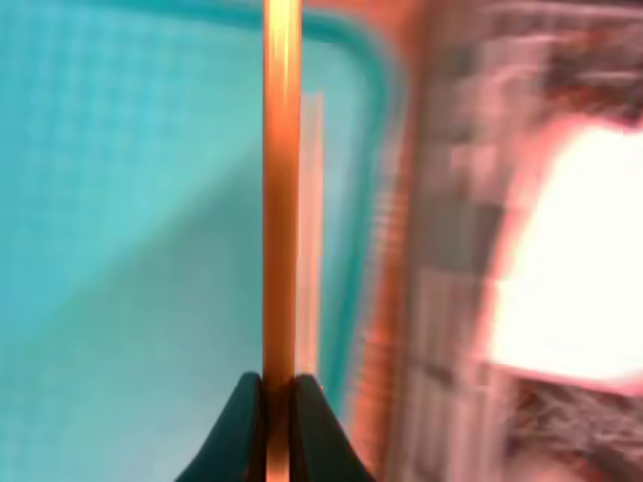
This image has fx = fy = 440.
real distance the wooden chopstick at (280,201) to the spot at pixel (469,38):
24.8 centimetres
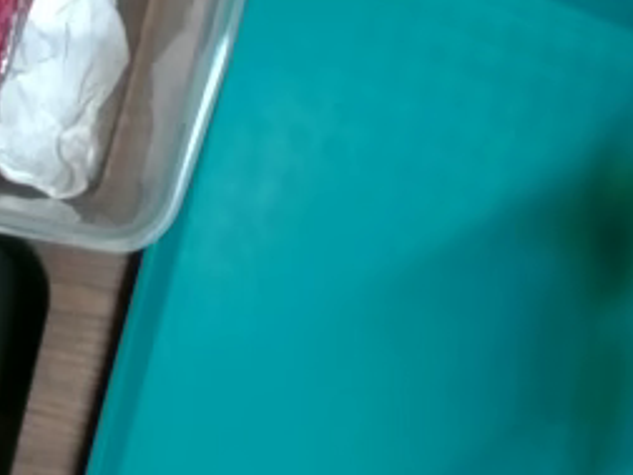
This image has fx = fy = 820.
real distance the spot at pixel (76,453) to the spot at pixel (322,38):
20.7 centimetres
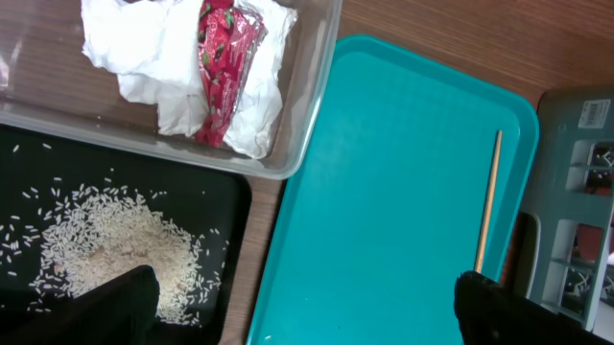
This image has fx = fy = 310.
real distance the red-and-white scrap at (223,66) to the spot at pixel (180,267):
20.7 centimetres
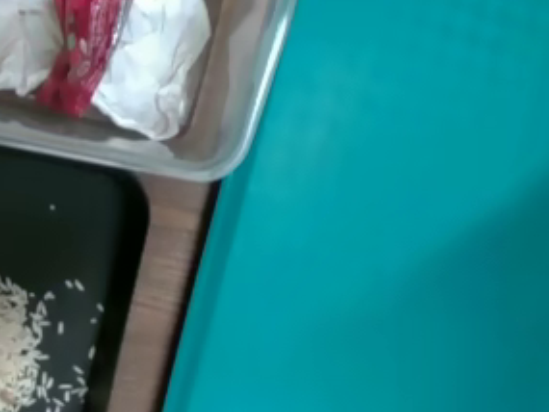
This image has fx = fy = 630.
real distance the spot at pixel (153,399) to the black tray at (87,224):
10.5 centimetres
